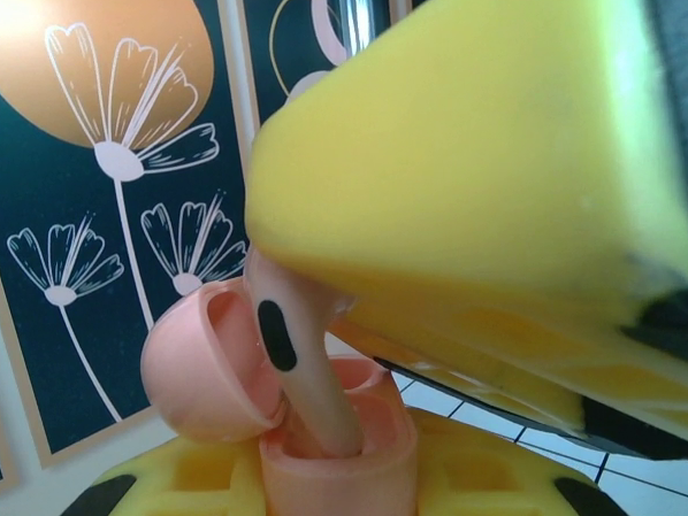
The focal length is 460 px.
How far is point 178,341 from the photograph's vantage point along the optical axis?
0.06 meters

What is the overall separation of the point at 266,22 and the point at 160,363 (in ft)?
2.30

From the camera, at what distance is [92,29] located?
1.592 feet

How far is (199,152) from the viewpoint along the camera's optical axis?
59.0 centimetres

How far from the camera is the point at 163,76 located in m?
0.55

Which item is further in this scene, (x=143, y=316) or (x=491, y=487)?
(x=143, y=316)

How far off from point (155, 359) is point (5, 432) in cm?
51.9

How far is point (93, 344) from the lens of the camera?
504 millimetres

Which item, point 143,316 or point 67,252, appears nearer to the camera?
point 67,252

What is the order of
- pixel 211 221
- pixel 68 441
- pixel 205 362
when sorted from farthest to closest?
1. pixel 211 221
2. pixel 68 441
3. pixel 205 362

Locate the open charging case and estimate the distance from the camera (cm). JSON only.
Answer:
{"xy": [336, 471], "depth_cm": 5.5}

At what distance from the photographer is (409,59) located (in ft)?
0.13

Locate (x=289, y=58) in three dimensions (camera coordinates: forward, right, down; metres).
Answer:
(0.696, -0.084, -0.306)

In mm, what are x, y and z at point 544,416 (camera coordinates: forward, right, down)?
(76, 33, 26)

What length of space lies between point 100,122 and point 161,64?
0.353ft

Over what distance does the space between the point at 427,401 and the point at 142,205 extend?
50.0cm

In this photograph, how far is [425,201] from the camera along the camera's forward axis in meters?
0.04

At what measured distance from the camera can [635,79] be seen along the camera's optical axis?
0.03 metres
